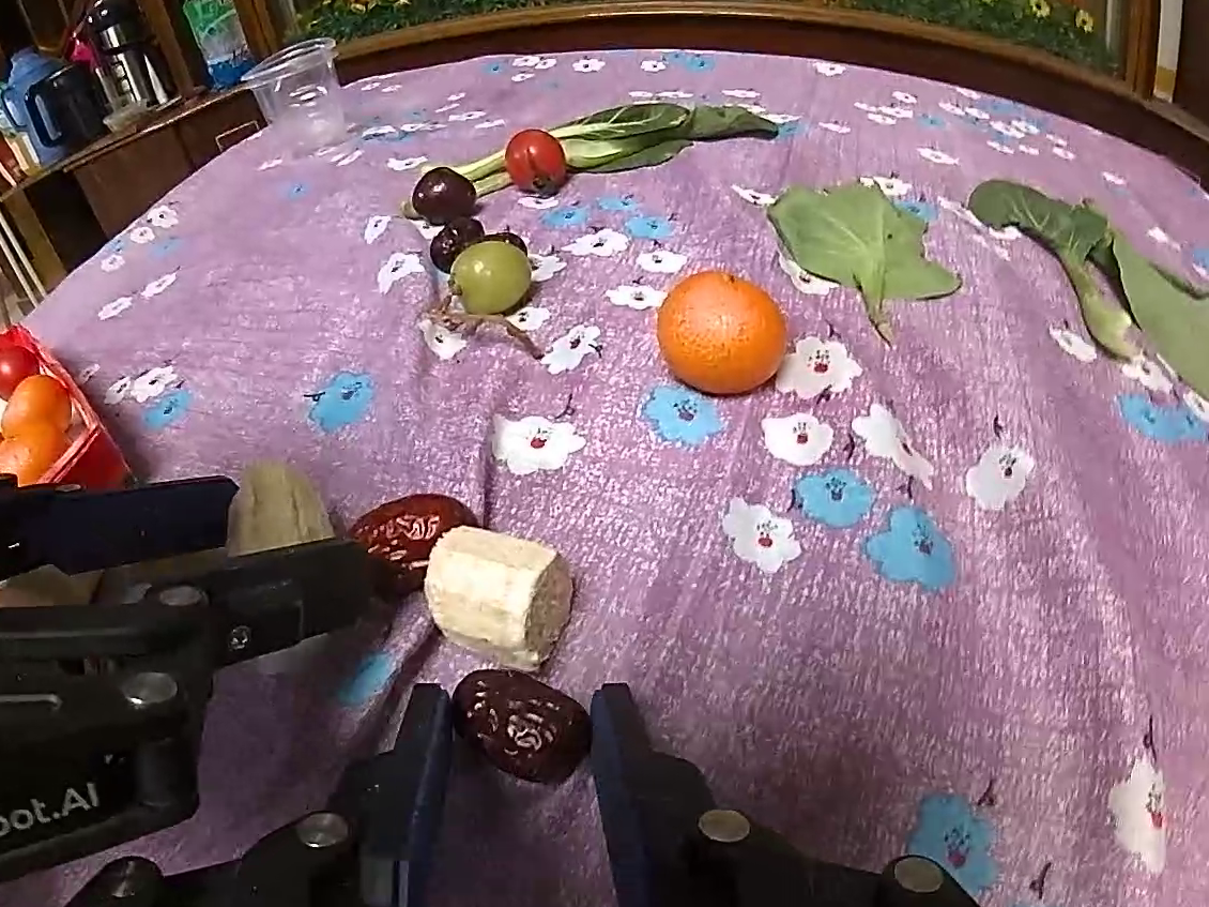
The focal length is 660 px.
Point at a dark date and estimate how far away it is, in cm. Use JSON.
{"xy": [521, 725], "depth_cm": 11.7}
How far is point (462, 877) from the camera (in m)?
0.112
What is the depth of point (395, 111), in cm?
46.1
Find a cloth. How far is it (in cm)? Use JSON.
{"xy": [927, 655], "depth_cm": 11.9}
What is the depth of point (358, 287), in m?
0.252
